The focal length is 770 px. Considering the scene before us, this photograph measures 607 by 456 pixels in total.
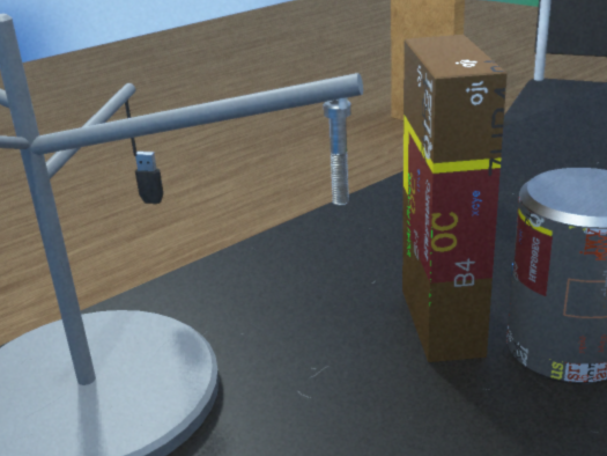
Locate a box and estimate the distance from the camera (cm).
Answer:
(450, 191), 42.6 cm

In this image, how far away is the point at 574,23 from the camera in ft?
7.356

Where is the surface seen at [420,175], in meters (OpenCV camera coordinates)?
(0.069, -0.031, 0.456)

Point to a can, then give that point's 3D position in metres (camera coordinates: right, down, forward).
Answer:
(579,272), at (0.149, 0.024, 0.416)

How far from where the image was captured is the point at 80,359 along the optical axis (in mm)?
447

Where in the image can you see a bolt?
(338, 149)

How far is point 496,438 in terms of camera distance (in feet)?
1.367

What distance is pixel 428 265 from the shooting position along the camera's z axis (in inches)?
17.83

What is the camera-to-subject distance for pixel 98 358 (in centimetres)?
47.9

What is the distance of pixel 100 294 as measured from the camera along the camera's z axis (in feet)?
7.424

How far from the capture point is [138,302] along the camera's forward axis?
56.2 centimetres

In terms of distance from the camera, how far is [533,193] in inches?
17.03

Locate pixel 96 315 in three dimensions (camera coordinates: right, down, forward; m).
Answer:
(-0.142, 0.060, 0.523)

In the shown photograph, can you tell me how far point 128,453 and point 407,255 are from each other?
225 millimetres
